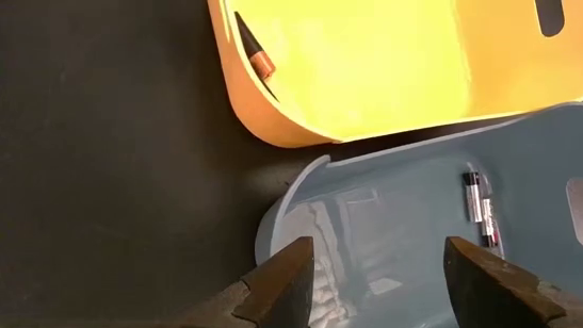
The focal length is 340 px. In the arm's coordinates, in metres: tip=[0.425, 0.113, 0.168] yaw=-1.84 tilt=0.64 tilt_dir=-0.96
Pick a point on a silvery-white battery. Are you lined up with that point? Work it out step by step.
Silvery-white battery: pixel (471, 177)
Going straight down, the gripper lands at: (267, 241)
Offset right in the picture ~ 0.193 m
Offset up in the picture ~ 0.060 m
Picture right, in the arm's axes = (cos(yaw), sin(yaw)) = (cos(-1.84), sin(-1.84)) = (-0.266, -0.964)
Picture up, in the arm's axes = (-sin(yaw), cos(yaw)) = (0.964, -0.266)
Move = offset right * picture right + offset up * picture up = 0.193 * (-0.266, -0.964) + 0.060 * (0.964, -0.266) = (0.007, -0.202) m
Goal = tip + move = (0.425, 0.113) + (0.007, -0.202) = (0.432, -0.089) m
Length of the move = sqrt(0.007**2 + (-0.202)**2) = 0.202 m
Lined up (within 0.02 m)? 0.202 >= 0.02, so no
